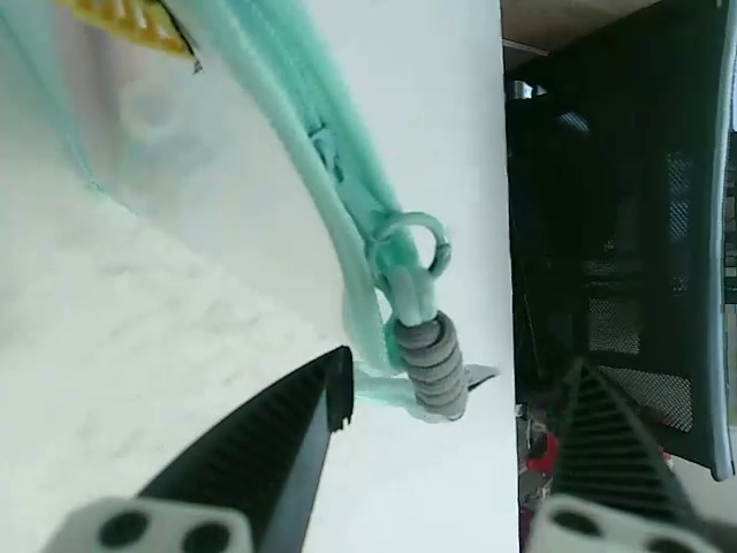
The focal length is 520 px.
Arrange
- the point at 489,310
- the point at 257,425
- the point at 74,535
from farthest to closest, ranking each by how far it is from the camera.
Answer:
the point at 489,310, the point at 257,425, the point at 74,535

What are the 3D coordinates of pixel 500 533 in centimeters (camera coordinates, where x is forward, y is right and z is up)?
(59.0, 13.6, -29.1)

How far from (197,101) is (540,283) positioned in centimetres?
52.1

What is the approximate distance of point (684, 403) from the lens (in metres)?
0.53

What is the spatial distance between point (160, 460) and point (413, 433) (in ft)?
0.77

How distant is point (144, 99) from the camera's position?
0.29 meters

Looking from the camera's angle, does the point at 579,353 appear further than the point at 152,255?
Yes

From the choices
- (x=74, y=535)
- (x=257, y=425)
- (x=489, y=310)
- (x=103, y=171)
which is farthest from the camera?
(x=489, y=310)

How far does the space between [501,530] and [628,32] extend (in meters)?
0.59

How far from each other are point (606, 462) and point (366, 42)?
40.1 centimetres

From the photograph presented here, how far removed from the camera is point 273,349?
0.36 meters

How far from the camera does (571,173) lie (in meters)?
0.68

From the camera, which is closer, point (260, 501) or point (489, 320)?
point (260, 501)

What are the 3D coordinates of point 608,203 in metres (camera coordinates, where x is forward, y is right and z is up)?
(0.626, 0.274, 0.088)

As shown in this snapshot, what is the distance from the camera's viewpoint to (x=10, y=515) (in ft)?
0.84

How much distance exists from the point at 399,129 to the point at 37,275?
297mm

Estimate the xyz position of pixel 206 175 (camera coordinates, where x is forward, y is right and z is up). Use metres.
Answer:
(0.318, -0.106, 0.062)

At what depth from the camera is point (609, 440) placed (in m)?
0.10

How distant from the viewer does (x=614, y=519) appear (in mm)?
78

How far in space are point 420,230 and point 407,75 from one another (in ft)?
0.45

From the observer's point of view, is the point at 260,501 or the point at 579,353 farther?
the point at 579,353

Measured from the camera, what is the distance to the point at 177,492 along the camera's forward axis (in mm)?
82

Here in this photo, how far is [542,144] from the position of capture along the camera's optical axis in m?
0.71
